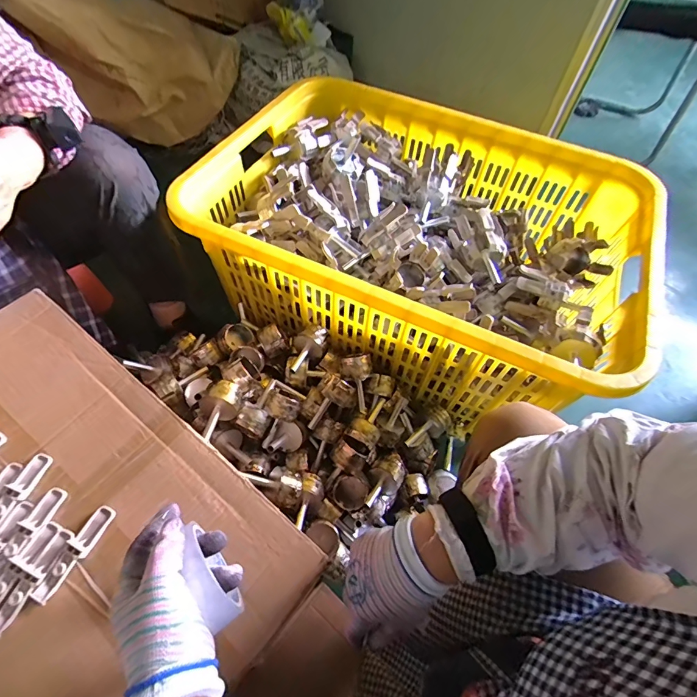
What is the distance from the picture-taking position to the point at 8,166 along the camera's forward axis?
1.466 ft

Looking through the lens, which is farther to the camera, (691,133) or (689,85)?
(691,133)

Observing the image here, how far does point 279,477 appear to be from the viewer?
0.668 meters

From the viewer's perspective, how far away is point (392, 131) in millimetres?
932

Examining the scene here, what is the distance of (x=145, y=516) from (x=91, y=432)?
0.444 ft

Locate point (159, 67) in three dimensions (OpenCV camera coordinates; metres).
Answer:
(-0.529, -0.786, 1.099)

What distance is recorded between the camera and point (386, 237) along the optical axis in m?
0.734

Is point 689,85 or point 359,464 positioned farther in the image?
point 689,85

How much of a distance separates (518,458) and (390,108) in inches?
33.21

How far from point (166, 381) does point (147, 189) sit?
324 millimetres

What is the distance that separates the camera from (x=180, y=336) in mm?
851

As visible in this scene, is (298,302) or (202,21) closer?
(298,302)

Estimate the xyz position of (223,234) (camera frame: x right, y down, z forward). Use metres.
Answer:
(-0.199, -0.181, 0.626)

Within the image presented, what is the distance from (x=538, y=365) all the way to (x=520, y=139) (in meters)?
0.520

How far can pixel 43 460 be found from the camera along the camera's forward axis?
18.86 inches

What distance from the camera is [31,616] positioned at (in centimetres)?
39.8

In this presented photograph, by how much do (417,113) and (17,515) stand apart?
0.985 m

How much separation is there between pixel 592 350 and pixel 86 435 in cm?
71.6

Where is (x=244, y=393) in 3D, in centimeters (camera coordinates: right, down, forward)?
(-17.8, 7.8, 67.6)

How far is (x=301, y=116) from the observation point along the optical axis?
936 millimetres

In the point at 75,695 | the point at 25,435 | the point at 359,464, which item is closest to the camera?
the point at 75,695

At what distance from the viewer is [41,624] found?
1.299ft

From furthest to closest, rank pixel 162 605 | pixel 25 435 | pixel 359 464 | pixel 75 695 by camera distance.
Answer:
pixel 359 464, pixel 25 435, pixel 75 695, pixel 162 605
